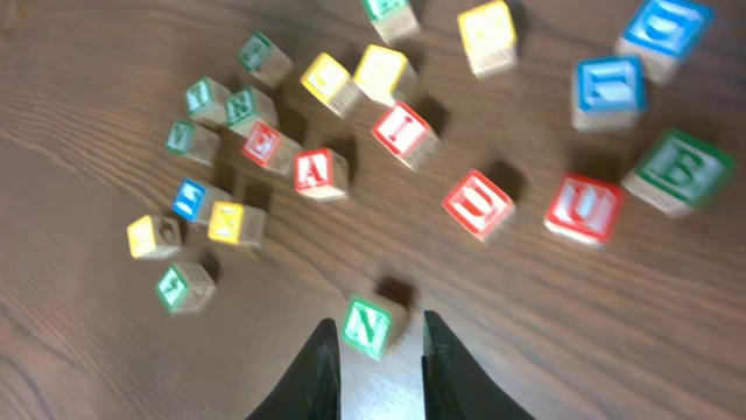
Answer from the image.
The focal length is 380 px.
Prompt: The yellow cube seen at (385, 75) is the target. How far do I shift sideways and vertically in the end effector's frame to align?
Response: right: 0.4 in, up: 1.8 in

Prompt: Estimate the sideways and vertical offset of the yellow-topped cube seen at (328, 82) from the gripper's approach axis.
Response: left: 1.3 in, up: 1.5 in

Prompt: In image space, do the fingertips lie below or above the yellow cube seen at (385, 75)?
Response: below

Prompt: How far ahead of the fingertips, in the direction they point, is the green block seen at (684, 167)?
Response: 4.3 in

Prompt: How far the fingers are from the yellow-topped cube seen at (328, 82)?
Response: 9.1 in

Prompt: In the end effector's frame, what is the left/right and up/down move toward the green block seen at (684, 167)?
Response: right: 6.2 in, up: 0.5 in

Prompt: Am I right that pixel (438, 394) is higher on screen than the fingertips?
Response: nope

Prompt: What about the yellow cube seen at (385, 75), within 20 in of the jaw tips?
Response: yep

